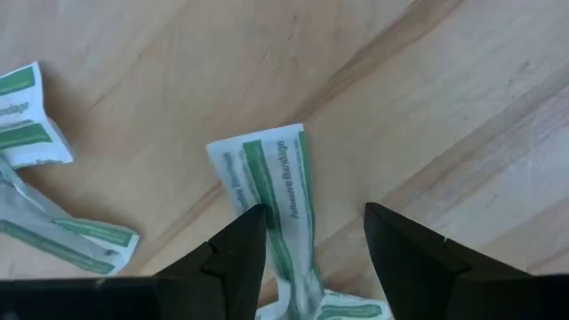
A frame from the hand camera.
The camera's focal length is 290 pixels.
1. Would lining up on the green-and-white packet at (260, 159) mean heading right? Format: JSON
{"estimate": false}
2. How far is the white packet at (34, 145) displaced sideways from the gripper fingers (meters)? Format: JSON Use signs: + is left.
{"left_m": 0.097}
